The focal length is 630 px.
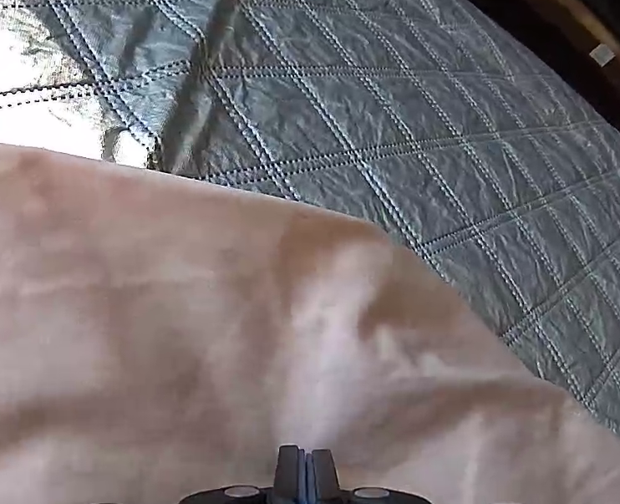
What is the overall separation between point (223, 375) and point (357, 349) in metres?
0.04

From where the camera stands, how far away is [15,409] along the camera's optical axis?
5.02 inches

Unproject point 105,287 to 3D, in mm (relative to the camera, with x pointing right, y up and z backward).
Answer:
(-51, -8, -150)

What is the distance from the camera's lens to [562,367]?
0.917 feet

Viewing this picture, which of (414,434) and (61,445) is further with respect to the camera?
(414,434)

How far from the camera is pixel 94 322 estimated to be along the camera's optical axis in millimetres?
145

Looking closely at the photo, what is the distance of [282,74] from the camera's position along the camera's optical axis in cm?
27.3

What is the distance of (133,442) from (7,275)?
0.166 feet

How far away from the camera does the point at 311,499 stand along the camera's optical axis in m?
0.10

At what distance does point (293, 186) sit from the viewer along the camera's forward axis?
233 mm

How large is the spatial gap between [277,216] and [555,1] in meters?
0.94

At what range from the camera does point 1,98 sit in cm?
17.6

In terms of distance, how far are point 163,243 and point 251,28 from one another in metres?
0.15

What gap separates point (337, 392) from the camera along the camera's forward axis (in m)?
0.16

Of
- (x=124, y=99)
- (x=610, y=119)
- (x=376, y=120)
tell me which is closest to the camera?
(x=124, y=99)

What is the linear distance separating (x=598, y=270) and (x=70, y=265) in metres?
0.33

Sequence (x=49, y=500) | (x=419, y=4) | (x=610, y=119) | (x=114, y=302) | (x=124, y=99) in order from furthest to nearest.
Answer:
(x=610, y=119)
(x=419, y=4)
(x=124, y=99)
(x=114, y=302)
(x=49, y=500)

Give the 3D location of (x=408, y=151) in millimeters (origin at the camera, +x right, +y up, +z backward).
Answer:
(48, 49, -299)

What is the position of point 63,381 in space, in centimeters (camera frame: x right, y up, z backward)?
(-5.8, -2.9, -13.6)

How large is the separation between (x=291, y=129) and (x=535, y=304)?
148 mm

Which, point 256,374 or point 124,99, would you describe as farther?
point 124,99

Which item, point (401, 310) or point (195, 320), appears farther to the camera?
point (401, 310)

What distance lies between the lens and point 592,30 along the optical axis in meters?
0.95
